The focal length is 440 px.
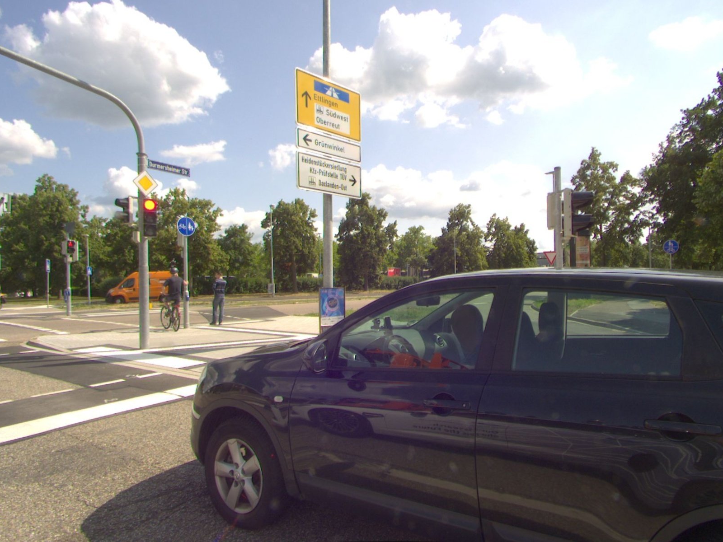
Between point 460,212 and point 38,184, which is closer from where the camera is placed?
point 38,184

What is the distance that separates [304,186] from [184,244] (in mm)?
34047

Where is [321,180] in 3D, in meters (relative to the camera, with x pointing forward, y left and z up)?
(10.28, 0.90, 1.99)

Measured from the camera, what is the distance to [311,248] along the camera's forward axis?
46.9 m

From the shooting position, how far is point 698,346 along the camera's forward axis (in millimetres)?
2144

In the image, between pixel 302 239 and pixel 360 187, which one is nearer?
pixel 360 187

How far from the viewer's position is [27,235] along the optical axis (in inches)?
2318

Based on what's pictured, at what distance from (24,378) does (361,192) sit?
742 cm

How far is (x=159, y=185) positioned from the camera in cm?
1051

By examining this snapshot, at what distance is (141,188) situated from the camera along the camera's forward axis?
10.1 meters

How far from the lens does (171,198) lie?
41674 millimetres

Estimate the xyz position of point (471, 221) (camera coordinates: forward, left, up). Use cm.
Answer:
(6699, -1693, 721)

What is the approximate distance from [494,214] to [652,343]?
74.5 meters

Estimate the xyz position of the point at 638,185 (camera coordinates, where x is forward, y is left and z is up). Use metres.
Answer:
(33.37, -21.62, 6.42)

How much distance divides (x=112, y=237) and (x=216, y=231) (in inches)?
1093

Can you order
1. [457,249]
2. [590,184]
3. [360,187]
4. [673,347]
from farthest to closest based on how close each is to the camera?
[457,249], [590,184], [360,187], [673,347]

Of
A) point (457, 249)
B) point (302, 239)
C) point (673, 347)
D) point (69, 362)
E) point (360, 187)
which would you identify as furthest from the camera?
point (457, 249)

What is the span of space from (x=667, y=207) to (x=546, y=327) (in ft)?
110

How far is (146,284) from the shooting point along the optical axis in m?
34.6

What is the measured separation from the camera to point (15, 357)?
930 centimetres

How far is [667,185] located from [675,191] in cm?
292

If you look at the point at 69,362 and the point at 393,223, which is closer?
the point at 69,362

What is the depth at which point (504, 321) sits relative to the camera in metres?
2.01
